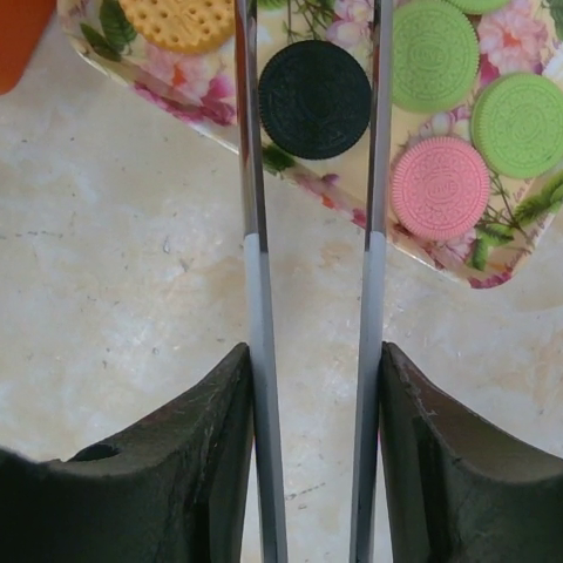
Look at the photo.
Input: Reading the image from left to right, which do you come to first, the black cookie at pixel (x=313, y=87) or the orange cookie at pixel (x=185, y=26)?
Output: the orange cookie
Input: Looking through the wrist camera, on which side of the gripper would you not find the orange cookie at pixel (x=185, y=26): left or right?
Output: right
